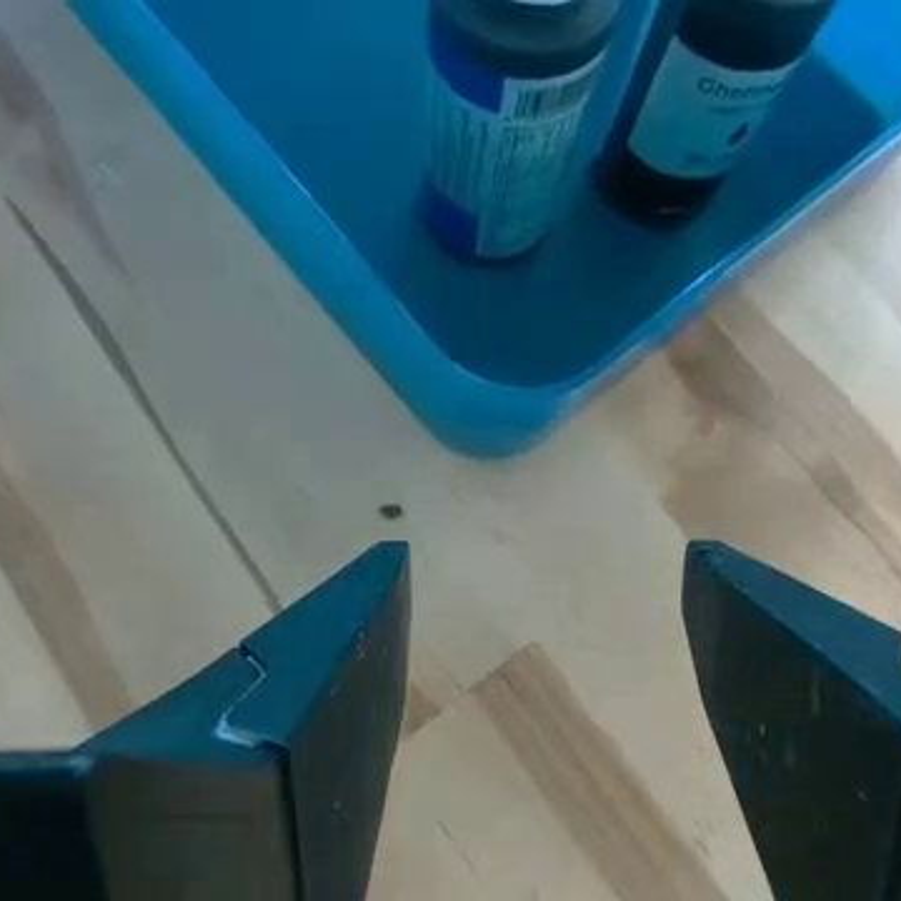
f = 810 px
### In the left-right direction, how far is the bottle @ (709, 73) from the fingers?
Right 1.4in.

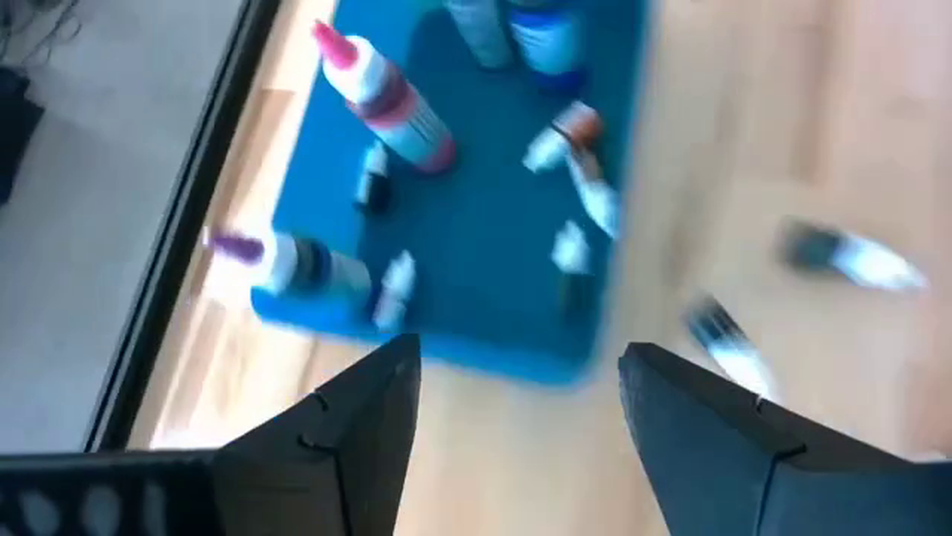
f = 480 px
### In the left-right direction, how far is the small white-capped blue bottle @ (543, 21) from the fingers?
Right 0.9in.

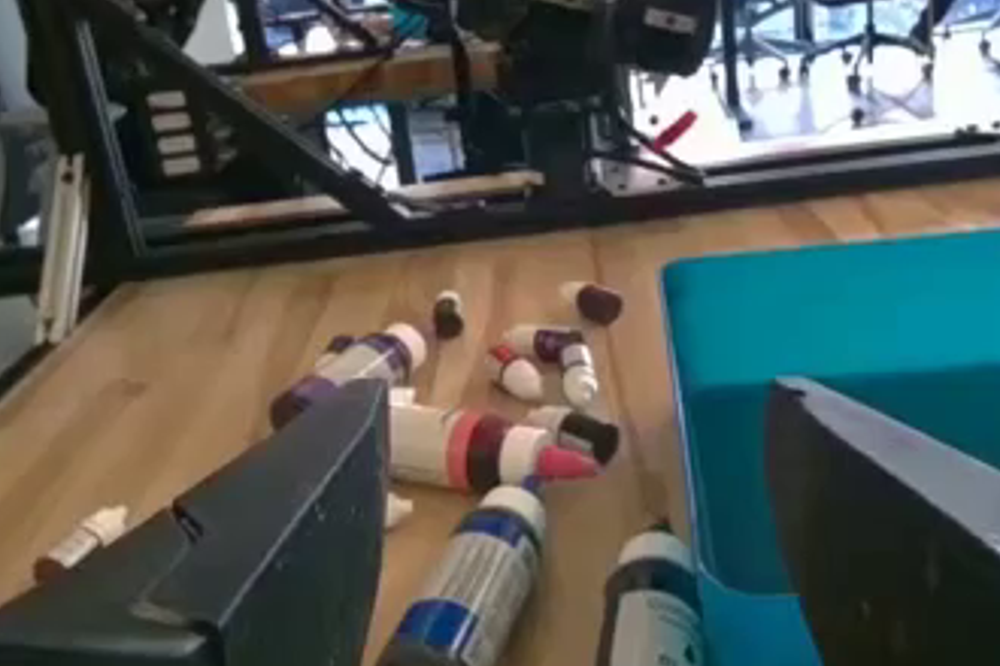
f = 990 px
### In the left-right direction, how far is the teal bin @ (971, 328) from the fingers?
Right 8.3in.

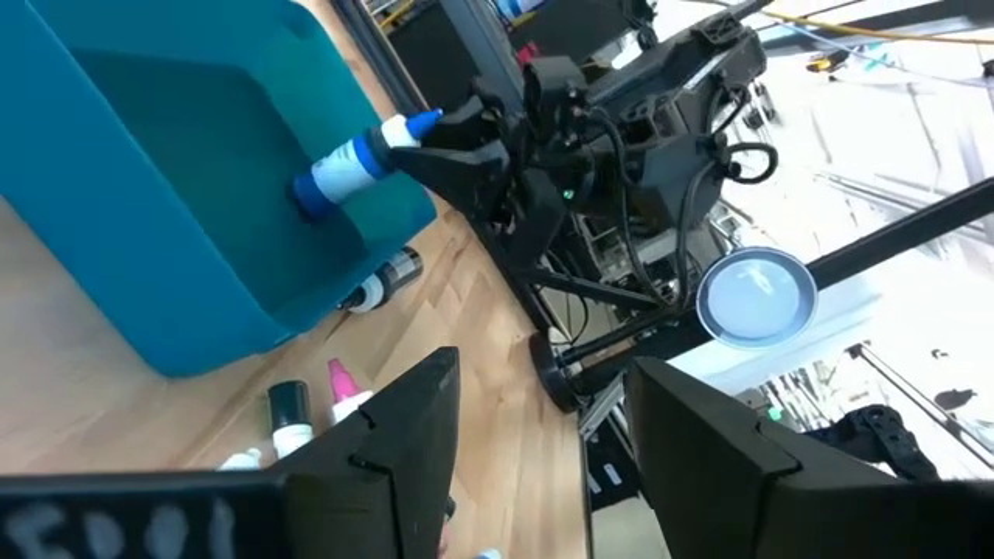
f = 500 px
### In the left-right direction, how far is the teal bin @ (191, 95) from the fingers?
Left 8.3in.

